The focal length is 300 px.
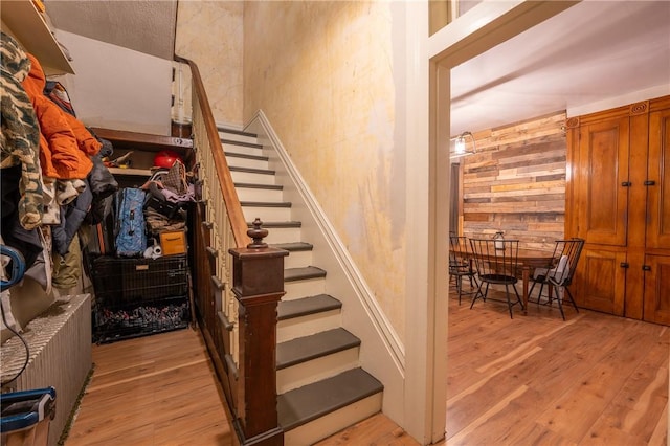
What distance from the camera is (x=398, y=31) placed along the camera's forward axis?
164 cm

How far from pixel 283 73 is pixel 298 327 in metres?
2.48

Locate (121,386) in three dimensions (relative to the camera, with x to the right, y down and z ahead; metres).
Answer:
(-1.41, 1.09, 2.00)

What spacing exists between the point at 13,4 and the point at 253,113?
279 centimetres

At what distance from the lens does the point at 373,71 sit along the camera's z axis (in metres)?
1.85

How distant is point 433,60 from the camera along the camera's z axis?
144 cm

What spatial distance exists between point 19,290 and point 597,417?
323cm

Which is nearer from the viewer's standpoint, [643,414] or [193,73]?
[643,414]

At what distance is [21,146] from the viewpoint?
1091 mm

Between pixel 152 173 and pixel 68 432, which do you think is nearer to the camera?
pixel 68 432

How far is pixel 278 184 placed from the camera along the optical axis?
3131 millimetres

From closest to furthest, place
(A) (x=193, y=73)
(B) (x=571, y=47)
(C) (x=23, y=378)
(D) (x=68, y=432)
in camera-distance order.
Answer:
(C) (x=23, y=378) < (D) (x=68, y=432) < (B) (x=571, y=47) < (A) (x=193, y=73)

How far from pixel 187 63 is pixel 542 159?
4.62 meters

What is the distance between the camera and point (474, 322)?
323 cm

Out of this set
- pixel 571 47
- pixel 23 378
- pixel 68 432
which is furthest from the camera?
pixel 571 47

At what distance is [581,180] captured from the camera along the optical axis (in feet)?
12.2

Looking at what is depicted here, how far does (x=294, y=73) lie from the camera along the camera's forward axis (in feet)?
9.32

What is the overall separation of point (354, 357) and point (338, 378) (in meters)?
0.17

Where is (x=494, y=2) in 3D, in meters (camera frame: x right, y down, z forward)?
(0.62, -0.85, 1.17)

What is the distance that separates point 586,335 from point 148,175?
15.4ft

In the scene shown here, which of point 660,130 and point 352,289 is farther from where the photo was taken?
point 660,130

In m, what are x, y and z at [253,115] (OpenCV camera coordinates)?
(-1.07, -1.41, 3.97)

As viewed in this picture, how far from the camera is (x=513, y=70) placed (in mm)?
2945
